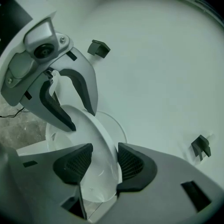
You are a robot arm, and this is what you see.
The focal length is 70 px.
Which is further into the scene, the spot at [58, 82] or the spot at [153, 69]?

the spot at [58, 82]

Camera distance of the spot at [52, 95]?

69.7 cm

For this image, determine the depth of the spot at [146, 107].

41.1 cm

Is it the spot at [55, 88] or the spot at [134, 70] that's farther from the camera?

the spot at [55, 88]

